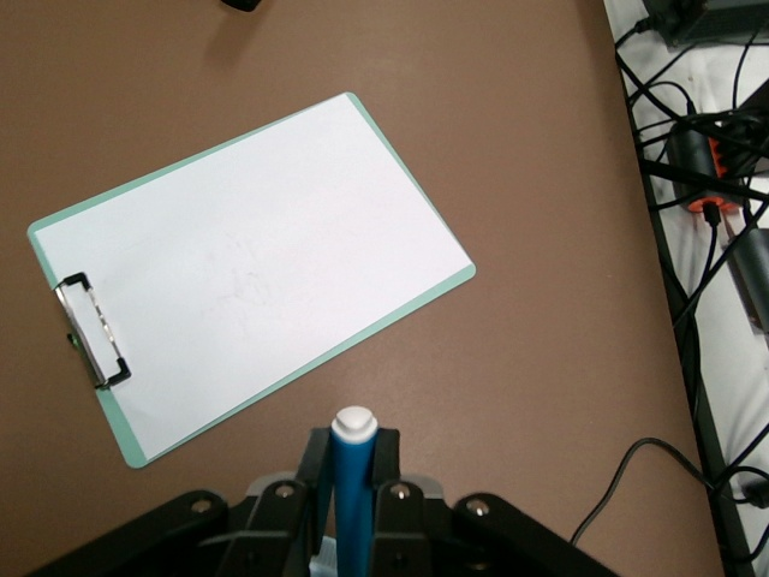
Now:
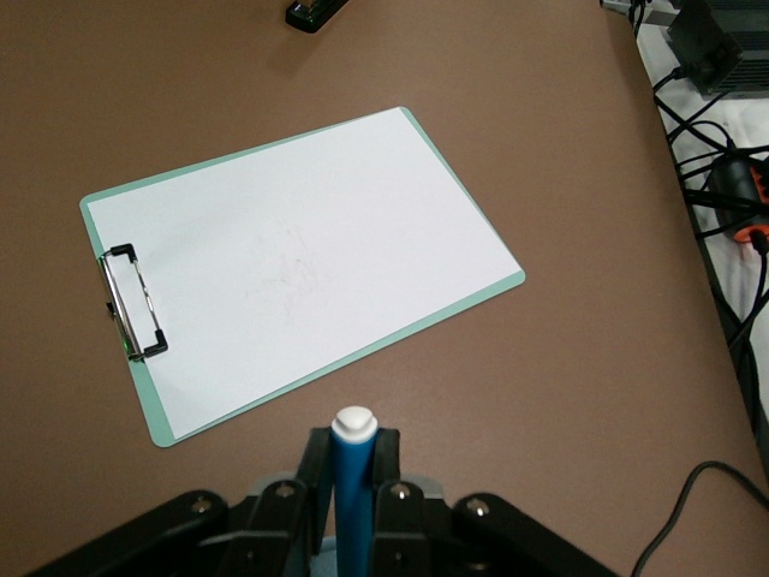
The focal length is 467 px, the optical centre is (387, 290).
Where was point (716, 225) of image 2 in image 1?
[672, 197]
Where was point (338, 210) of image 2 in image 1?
[287, 216]
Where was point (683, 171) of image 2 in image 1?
[642, 138]
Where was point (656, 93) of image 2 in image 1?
[619, 50]
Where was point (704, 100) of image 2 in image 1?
[670, 53]
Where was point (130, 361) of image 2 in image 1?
[96, 390]
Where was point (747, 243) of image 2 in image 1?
[701, 213]
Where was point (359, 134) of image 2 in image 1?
[305, 128]
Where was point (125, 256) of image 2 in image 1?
[79, 285]
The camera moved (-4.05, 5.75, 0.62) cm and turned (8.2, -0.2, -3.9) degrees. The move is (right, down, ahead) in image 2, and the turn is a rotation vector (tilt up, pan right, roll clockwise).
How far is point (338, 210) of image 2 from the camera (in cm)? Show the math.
Match in image 1: (287, 216)
Lens distortion: small
Corrected for the turn = (287, 216) rotated by (-8.2, 0.2, 3.9) degrees = (293, 277)
Disparity in y = 277 − 210 = 67 px
Pixels from centre = 277 − 290 = -13 px
Depth = (focal length × move down − pixels from centre × move ahead) / disparity = (467 × 5.75 − (-13) × 0.62) / 67 = (2685.25 − (-8.06)) / 67 = 2693.31 / 67 = 40.2 cm
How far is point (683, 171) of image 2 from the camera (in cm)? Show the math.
Match in image 1: (642, 138)
Lens distortion: small
Corrected for the turn = (642, 138) rotated by (-8.2, 0.2, 3.9) degrees = (643, 226)
Disparity in y = 226 − 171 = 55 px
Pixels from centre = 226 − 290 = -64 px
Depth = (focal length × move down − pixels from centre × move ahead) / disparity = (467 × 5.75 − (-64) × 0.62) / 55 = (2685.25 − (-39.68)) / 55 = 2724.93 / 55 = 49.5 cm
